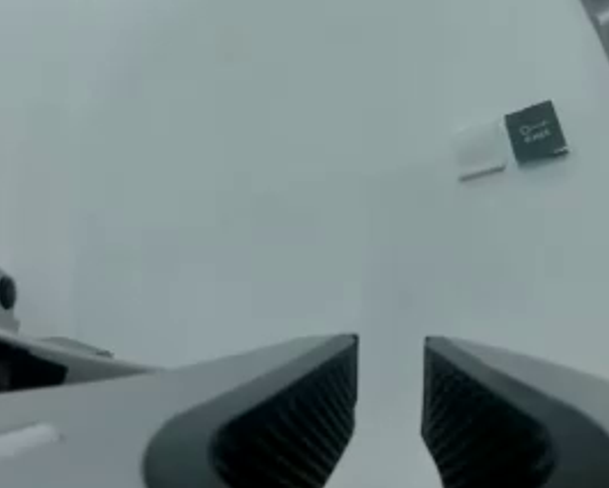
the surface at 136,58 / the surface at 291,221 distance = 135.4cm
depth of the surface at 291,221 = 81.1cm
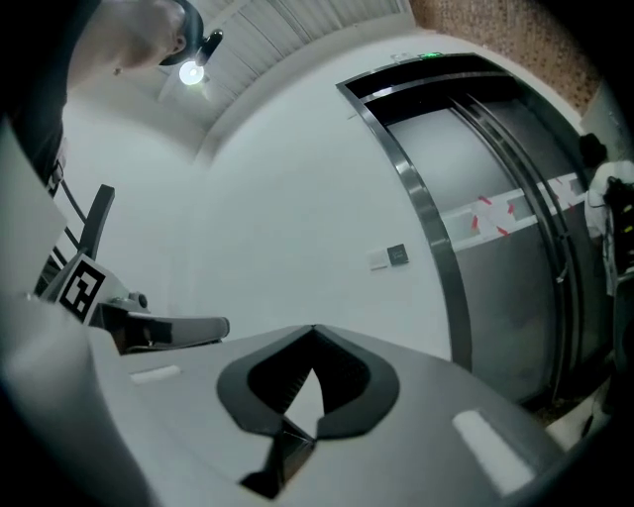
the surface at 427,301 / the surface at 392,253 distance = 28.5cm
depth of the surface at 416,143 = 88.1cm
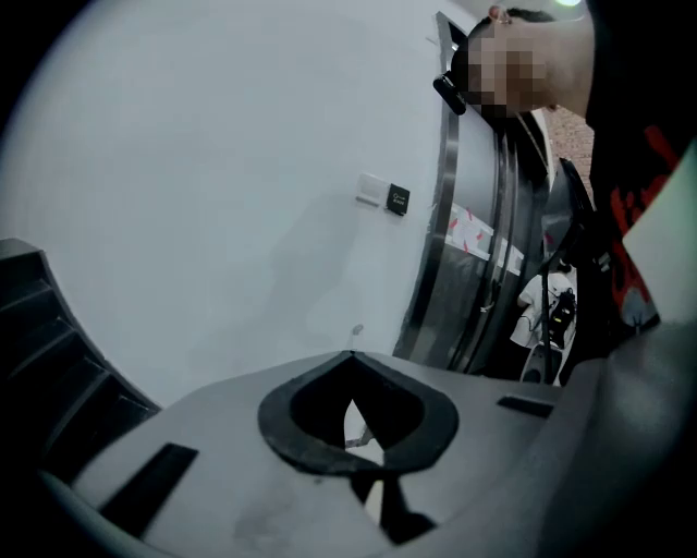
the surface at 425,213 / the surface at 407,347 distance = 56.8cm
depth of the surface at 203,311 = 39.8cm
